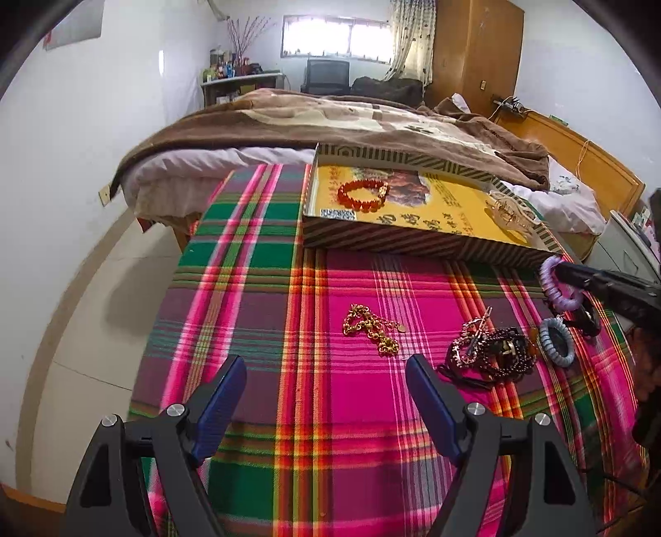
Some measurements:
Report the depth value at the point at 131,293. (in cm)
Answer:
81.1
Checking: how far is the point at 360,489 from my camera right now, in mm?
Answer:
104
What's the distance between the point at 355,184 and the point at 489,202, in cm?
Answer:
20.2
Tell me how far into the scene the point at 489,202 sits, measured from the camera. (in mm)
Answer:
303
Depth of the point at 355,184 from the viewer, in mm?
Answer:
310
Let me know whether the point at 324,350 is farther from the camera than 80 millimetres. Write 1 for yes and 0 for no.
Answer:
1
